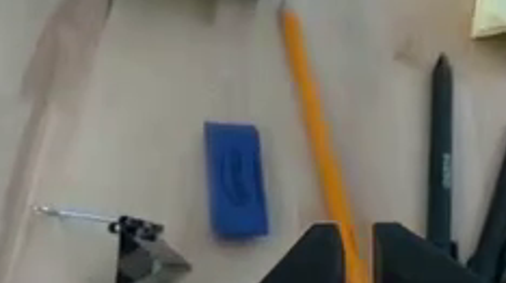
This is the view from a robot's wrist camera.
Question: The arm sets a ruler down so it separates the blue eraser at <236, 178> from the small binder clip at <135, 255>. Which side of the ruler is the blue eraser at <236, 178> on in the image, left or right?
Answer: right

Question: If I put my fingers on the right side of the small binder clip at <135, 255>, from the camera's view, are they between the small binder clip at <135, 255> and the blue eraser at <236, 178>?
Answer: yes

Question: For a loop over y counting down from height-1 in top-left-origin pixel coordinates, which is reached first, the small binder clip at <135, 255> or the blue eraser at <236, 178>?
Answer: the small binder clip

